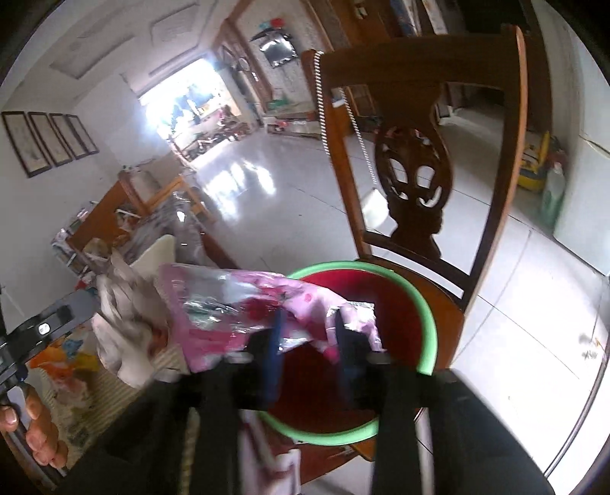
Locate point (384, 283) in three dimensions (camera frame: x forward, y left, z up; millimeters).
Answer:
(304, -107, -36)

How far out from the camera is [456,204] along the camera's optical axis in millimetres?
1160

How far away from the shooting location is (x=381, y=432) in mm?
46

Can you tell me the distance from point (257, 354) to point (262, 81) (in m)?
4.358

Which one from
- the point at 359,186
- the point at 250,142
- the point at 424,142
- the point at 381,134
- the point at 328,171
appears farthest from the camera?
the point at 250,142

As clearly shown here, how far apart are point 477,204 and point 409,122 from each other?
1143mm

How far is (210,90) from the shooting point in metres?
3.912

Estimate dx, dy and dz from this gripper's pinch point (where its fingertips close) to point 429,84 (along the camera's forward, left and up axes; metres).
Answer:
(0.115, -0.186, 0.296)

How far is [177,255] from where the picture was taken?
0.395m

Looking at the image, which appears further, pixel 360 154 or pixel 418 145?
pixel 360 154

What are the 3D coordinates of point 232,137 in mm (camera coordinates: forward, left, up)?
(4491, 1600, 2605)

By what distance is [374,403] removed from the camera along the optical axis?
0.068m

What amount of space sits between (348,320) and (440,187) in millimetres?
373

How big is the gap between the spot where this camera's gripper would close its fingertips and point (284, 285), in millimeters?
25

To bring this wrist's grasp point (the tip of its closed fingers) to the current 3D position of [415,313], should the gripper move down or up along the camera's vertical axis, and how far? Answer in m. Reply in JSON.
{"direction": "down", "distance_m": 0.032}

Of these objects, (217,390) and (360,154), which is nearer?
(217,390)

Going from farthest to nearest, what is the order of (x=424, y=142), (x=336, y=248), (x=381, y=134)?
1. (x=336, y=248)
2. (x=381, y=134)
3. (x=424, y=142)

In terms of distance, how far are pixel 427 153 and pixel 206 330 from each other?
0.411m

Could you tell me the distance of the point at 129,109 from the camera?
2.282 m

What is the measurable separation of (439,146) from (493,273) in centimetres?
84.8

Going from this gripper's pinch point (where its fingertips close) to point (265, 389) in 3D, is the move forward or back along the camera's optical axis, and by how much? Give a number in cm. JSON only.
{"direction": "back", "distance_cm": 5.9}

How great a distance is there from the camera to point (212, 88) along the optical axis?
153.92 inches

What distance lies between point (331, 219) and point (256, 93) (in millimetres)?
3642

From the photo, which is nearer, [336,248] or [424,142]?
[424,142]

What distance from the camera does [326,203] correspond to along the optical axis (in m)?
1.650

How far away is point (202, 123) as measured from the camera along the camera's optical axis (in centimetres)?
426.6

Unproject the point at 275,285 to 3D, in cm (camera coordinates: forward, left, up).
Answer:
(13.4, 1.7, -1.6)
